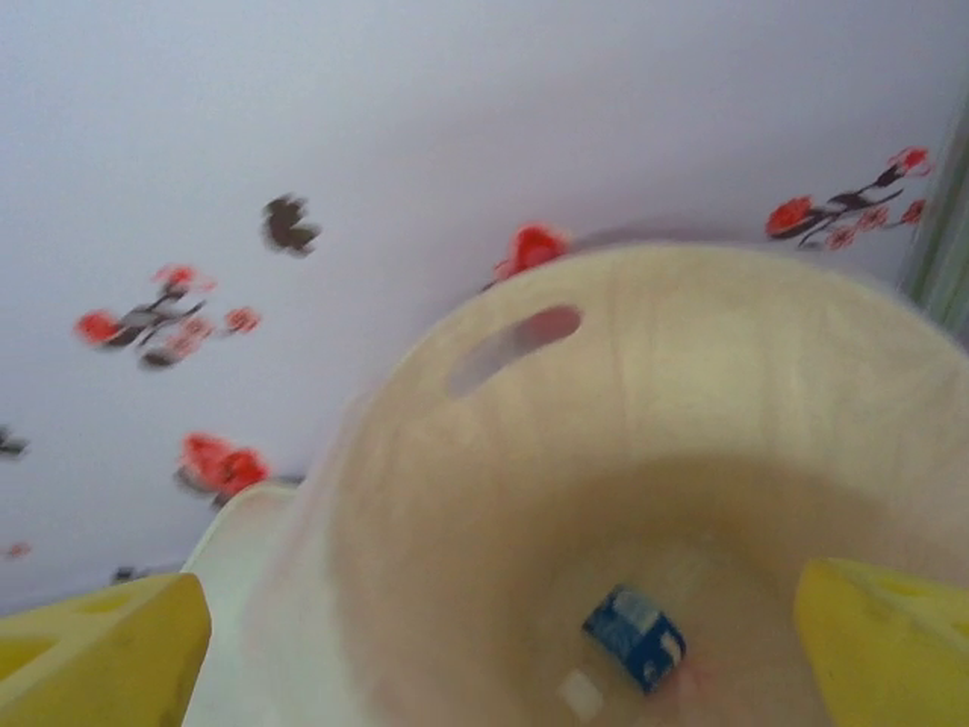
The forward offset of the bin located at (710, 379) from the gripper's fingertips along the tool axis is 9.9 inches.
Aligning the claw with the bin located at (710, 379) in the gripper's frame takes 5.2 inches right and 3.4 inches down.
